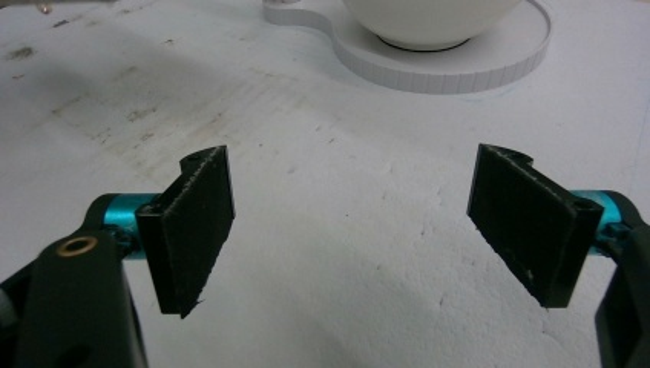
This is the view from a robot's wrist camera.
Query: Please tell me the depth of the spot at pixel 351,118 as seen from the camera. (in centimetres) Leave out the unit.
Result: 21.5
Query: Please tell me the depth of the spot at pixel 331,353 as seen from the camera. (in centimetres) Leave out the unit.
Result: 12.5
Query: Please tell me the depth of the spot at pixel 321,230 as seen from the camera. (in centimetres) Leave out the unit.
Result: 16.2
